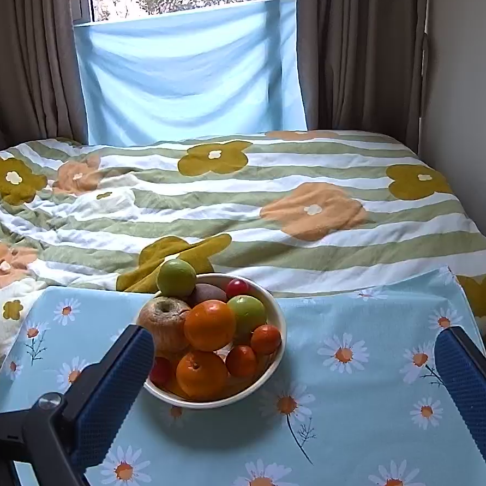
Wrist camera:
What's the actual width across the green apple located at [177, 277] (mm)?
approx. 51 mm
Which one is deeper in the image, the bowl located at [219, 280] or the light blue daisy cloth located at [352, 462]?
the bowl
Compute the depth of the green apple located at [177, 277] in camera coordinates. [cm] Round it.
approx. 40 cm
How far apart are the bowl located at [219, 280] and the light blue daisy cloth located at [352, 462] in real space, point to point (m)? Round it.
approx. 0.29 m
